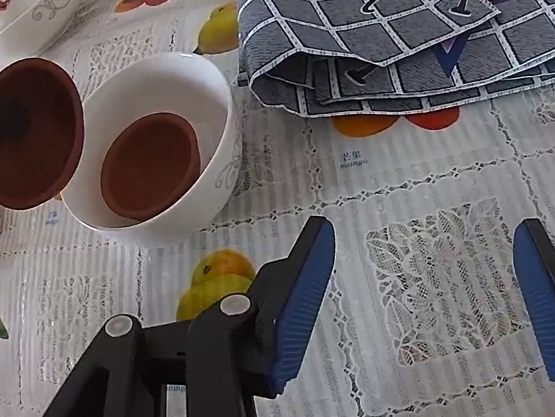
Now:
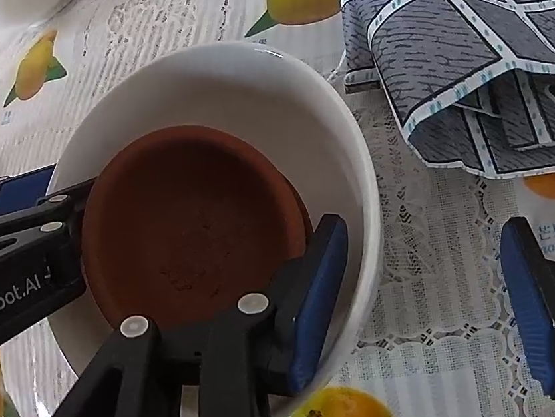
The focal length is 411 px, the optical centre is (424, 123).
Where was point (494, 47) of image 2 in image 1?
[292, 42]
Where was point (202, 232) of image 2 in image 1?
[154, 147]
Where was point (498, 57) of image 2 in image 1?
[292, 47]
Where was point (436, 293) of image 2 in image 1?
[280, 190]
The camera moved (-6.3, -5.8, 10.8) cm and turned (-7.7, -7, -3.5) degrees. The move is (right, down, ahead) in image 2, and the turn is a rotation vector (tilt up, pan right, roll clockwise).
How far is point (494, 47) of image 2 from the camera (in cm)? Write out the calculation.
In image 1: (292, 42)
Lens distortion: too large to triangulate
Depth by eye: about 11.2 cm
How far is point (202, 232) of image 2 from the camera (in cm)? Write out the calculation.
In image 1: (154, 147)
Lens distortion: too large to triangulate
Depth by eye: about 11.3 cm
